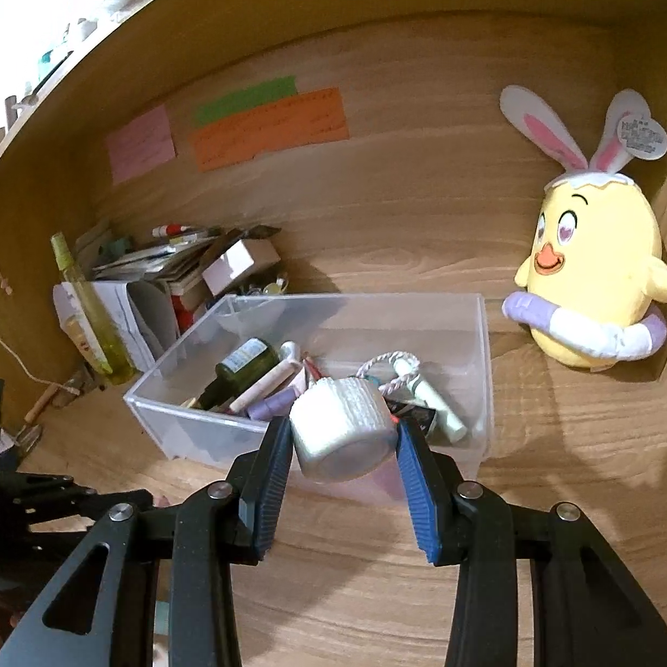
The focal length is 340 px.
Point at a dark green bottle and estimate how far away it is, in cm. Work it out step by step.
Location: (255, 357)
Edge pixels: (221, 360), (245, 390)
Size in the image = √((245 - 221)² + (390 - 360)²) = 38 px
Actual size ≈ 3.6 cm
Distance from the camera = focal length · actual size / size in the image = 340 · 3.6 / 38 = 32.2 cm
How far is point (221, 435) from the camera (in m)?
0.207
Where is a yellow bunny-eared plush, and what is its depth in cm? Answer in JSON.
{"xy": [596, 262], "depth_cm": 19.4}
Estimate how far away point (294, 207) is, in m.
0.387
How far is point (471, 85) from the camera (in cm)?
25.1
